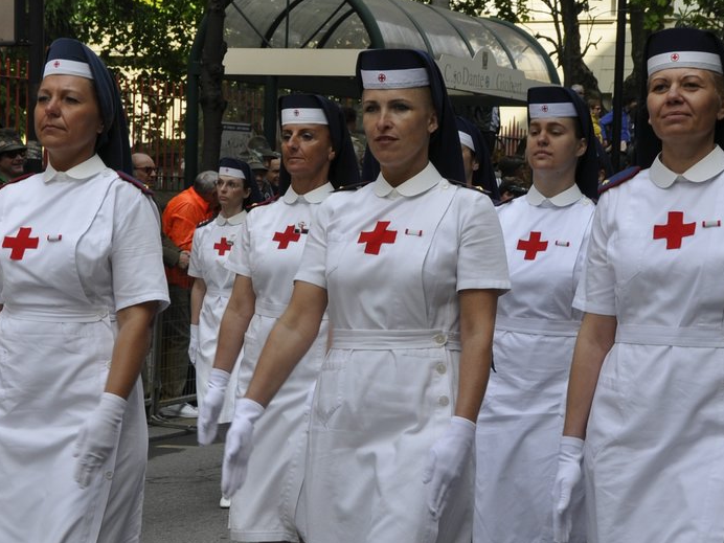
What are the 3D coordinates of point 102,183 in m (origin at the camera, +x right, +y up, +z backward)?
(-0.72, 0.24, -4.79)

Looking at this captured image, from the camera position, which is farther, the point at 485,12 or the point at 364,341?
the point at 485,12

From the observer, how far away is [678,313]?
4.29 metres

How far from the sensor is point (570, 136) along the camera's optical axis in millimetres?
6091

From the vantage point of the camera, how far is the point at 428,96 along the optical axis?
178 inches

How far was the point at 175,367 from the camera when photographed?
44.3 feet

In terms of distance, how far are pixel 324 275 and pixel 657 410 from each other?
94 cm

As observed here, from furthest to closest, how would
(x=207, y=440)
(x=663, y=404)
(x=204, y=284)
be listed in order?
(x=204, y=284), (x=207, y=440), (x=663, y=404)

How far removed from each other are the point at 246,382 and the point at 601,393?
2874 mm

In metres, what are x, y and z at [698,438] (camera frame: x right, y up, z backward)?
(0.84, -0.42, -4.23)

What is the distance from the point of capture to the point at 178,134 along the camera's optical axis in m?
19.1

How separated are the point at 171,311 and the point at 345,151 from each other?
749 centimetres

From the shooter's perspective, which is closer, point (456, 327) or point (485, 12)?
point (456, 327)

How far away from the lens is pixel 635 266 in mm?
4338

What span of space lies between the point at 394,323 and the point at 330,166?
6.30 ft

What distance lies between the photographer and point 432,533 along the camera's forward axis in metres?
4.27

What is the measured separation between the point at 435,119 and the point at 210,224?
5442 mm

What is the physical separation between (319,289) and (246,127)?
1346 centimetres

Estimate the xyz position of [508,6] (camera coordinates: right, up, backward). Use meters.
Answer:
(2.97, 5.33, -34.56)

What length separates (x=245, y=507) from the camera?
583 centimetres

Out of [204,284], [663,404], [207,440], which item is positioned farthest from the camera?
[204,284]

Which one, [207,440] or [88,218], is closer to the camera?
[88,218]

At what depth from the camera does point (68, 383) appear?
4.65 m
